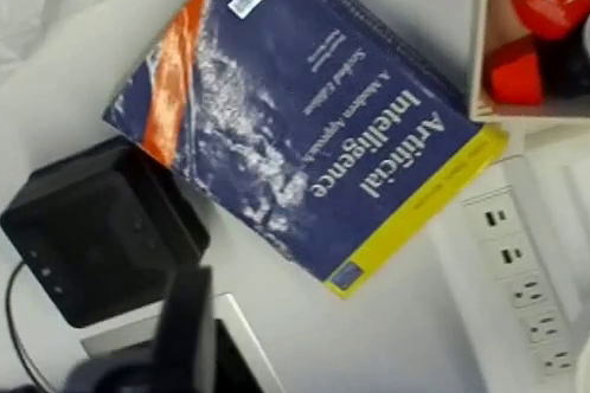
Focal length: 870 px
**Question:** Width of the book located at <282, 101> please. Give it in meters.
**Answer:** 0.25 meters

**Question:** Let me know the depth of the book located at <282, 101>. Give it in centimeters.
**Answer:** 66 centimeters

